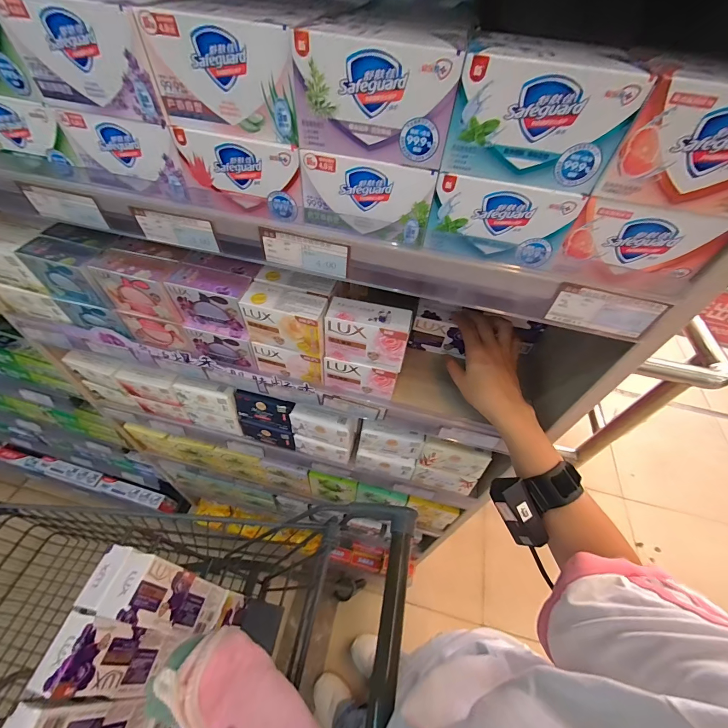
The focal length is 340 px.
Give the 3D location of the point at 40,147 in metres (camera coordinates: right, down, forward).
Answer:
(-0.270, -0.181, 0.284)

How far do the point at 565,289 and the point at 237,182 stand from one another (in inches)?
10.58

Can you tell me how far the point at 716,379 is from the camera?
0.881 meters

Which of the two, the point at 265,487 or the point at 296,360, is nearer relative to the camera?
the point at 296,360

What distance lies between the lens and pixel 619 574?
29.0 centimetres

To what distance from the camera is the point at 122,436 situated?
80.4 cm

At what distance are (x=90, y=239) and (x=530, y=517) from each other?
1.932 ft

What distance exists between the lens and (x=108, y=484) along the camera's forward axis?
1120 mm

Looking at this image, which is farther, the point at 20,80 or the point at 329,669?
the point at 329,669

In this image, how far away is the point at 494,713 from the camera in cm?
21.9

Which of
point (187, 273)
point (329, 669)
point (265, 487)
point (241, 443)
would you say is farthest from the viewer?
point (329, 669)

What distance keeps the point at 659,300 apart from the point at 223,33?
340 millimetres

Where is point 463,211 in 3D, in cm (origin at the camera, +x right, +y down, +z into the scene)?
(7.1, -10.9, 24.4)

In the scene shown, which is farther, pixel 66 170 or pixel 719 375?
pixel 719 375

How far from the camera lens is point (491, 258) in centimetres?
26.8

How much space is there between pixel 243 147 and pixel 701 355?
4.257 feet

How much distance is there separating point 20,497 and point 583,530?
6.083ft

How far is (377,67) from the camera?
0.192 metres

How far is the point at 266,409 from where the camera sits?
1.852ft

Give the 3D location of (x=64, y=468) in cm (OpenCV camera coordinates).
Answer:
(-101.8, 35.5, 115.6)

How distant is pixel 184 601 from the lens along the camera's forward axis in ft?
1.480

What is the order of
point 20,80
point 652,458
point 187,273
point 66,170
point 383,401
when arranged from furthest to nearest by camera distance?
point 652,458
point 383,401
point 187,273
point 66,170
point 20,80

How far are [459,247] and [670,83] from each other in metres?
0.133
